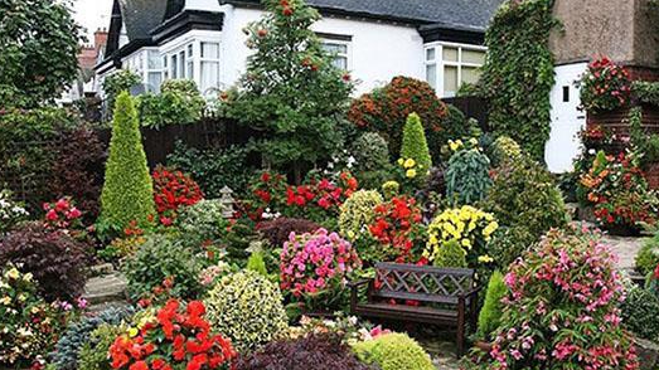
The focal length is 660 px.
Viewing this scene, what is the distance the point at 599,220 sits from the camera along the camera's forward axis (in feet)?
34.3

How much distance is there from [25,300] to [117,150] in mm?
4130

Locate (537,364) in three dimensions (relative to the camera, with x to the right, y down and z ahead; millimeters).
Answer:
(1490, 1286, 4653)

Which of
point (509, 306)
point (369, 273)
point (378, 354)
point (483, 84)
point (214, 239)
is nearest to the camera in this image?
point (378, 354)

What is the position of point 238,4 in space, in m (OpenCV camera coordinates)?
(-2.18, -4.38, 16.24)

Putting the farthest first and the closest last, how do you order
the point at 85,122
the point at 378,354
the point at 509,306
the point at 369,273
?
the point at 85,122 > the point at 369,273 > the point at 509,306 > the point at 378,354

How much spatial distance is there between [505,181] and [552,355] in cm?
243

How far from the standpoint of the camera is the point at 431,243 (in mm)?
6469

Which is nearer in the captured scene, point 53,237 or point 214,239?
point 53,237

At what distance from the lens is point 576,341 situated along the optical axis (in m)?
4.45

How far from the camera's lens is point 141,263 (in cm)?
612

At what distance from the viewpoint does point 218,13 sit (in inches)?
652

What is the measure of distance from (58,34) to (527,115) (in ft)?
31.1

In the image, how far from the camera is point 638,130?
11.6 m

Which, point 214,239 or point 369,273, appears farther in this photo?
point 214,239

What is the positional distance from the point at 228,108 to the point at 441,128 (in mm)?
4618

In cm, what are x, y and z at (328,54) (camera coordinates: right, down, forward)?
(-2, -245, 1250)

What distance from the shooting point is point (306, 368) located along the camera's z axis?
3.72 meters

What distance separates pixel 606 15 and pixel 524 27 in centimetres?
187

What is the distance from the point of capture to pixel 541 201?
6.42 m

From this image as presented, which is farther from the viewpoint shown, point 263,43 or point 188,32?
point 188,32

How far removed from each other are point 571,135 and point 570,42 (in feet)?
6.28

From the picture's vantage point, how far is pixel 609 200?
10.5 meters
